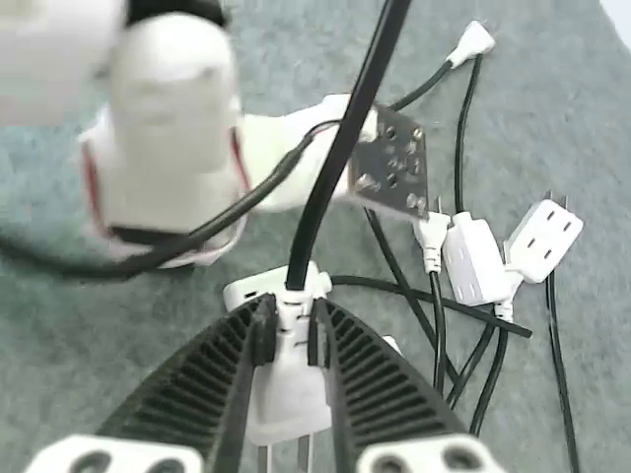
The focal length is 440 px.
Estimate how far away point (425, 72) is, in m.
0.317
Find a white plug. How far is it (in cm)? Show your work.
Location: (476, 41)
Edge pixels: (451, 65), (486, 30)
Span in pixels = sqrt((486 - 451)^2 + (65 - 30)^2) = 49 px
Real span ≈ 3.8 cm
Distance = focal length * real span / span in pixels = 440 * 3.8 / 49 = 34.1 cm
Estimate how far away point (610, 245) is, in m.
0.326
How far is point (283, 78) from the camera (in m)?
0.285
